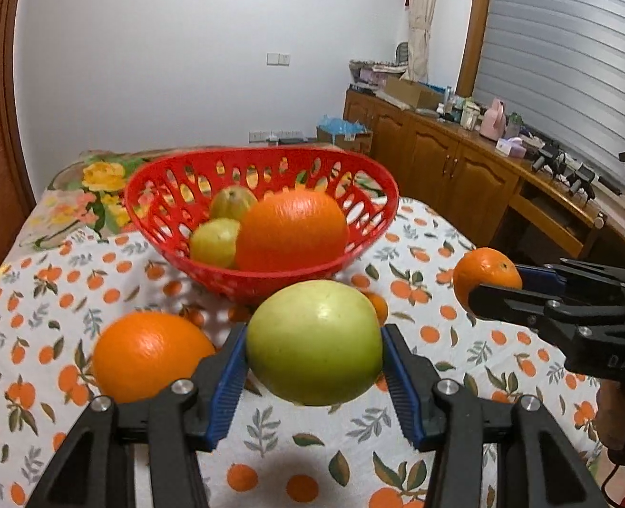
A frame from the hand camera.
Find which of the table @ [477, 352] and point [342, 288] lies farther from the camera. I think the table @ [477, 352].
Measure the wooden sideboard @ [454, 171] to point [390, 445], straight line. It comes to 58.2 inches.
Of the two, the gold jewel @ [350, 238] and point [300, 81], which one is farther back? I don't see any gold jewel in this image.
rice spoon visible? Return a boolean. False
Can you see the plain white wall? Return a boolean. True
